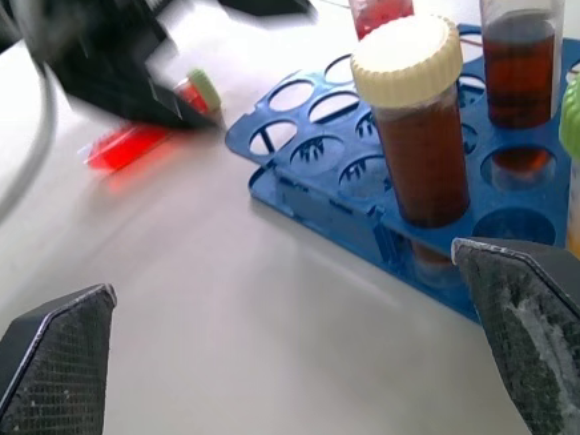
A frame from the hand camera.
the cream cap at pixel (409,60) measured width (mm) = 34
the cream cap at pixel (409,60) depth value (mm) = 161
